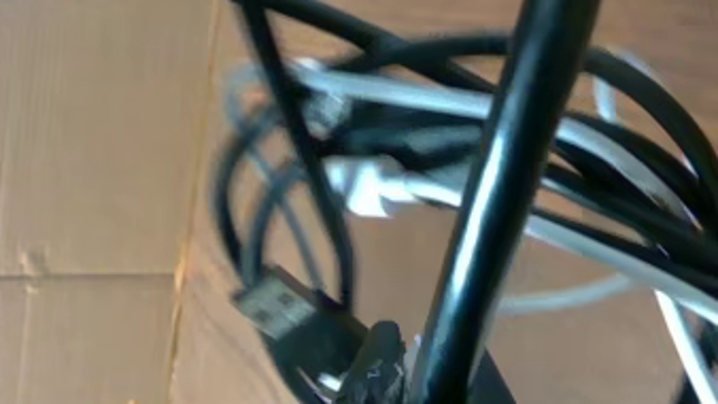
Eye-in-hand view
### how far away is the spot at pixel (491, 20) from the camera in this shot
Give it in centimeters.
36 cm

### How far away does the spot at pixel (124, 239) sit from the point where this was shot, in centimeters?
90 cm

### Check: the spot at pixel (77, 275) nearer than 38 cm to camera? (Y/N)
N

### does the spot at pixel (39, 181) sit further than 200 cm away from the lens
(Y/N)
N

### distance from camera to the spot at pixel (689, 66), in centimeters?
25 cm

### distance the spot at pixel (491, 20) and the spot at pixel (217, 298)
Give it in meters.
0.53 m

